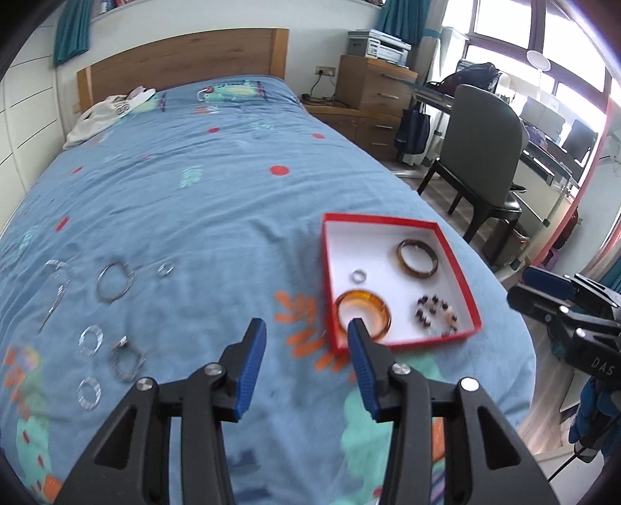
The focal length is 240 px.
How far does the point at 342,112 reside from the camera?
4.604ft

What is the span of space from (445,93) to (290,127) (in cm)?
99.3

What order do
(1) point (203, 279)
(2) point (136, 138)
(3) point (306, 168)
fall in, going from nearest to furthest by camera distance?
(1) point (203, 279)
(3) point (306, 168)
(2) point (136, 138)

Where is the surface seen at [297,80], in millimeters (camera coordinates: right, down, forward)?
(-73, -1382, 1434)

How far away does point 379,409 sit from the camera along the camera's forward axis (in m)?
0.06

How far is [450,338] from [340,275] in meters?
0.17

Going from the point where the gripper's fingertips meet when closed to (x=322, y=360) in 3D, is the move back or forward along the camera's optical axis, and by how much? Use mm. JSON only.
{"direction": "forward", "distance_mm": 113}

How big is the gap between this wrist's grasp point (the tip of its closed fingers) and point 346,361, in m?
0.14

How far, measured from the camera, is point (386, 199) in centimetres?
45.9

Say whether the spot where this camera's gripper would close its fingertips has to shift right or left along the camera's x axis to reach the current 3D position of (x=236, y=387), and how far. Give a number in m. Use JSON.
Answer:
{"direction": "left", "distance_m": 0.023}

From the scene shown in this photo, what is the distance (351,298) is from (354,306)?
0.040ft

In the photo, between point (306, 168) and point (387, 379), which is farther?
point (306, 168)

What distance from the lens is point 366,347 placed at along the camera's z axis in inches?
3.58

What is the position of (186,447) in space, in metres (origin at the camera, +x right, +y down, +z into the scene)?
(-0.031, 0.047, 0.041)

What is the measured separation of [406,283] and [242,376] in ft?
1.00

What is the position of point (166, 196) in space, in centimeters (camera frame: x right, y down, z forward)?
(-27.9, -12.9, 40.0)

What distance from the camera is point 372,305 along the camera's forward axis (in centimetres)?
29.9

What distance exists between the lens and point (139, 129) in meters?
0.71

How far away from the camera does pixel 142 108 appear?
0.85 m

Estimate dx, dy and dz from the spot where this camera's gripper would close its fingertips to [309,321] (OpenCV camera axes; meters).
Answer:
(0.002, 0.035, 0.141)

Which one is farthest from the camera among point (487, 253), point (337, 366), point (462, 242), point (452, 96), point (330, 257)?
point (487, 253)

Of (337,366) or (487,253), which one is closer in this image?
(337,366)

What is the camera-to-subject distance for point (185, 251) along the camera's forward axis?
1.029 feet

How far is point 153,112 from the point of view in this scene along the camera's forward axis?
86.1 cm

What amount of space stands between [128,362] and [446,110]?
158.1 centimetres

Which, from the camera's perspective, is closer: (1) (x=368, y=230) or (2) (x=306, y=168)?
(1) (x=368, y=230)

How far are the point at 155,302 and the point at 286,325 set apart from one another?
17.2 centimetres
